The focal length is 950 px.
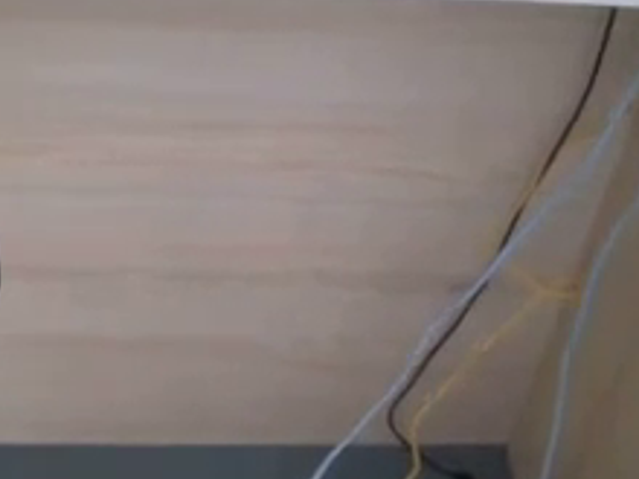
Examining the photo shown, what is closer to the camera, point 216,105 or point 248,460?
point 216,105

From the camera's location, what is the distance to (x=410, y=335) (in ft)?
3.669

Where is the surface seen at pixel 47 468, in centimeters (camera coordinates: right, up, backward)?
(-34.0, -29.0, -119.9)

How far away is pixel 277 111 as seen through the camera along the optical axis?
897 millimetres

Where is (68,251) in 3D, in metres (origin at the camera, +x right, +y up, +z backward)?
(-0.259, -0.013, -1.001)

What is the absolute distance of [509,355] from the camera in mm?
1145

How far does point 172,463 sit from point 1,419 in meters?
0.220

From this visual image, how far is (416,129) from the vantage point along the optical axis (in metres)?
0.921

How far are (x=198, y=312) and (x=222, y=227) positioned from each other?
13.0 cm

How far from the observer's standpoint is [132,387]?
1156 mm

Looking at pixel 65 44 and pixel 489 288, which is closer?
pixel 65 44

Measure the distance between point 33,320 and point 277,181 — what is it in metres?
0.335

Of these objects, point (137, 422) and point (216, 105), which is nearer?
point (216, 105)

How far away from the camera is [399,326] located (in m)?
1.105

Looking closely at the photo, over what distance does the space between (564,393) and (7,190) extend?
0.631 m

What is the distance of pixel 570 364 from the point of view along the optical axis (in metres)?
1.055

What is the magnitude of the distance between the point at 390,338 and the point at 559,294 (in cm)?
19.7

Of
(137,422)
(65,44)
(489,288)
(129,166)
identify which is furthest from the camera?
(137,422)

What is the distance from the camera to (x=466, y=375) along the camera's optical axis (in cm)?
116.9

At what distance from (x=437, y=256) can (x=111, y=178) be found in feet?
1.144

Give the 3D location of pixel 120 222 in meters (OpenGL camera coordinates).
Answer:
(-0.200, 0.016, -0.979)

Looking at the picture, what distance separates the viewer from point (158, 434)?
122.4 cm

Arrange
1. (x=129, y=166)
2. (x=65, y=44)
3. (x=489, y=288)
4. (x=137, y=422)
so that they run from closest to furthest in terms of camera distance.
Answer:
(x=65, y=44), (x=129, y=166), (x=489, y=288), (x=137, y=422)
